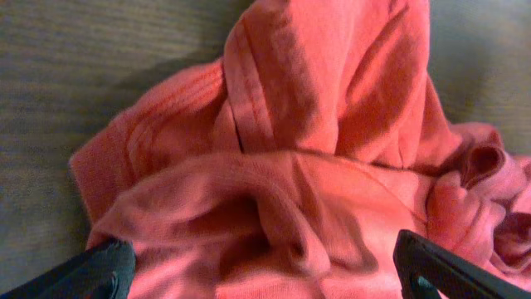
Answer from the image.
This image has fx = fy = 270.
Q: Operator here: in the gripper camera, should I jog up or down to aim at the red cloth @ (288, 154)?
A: up
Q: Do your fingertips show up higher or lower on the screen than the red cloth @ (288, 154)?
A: lower
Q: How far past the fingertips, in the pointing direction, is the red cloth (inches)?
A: 0.7
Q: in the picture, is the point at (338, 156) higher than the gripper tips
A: yes
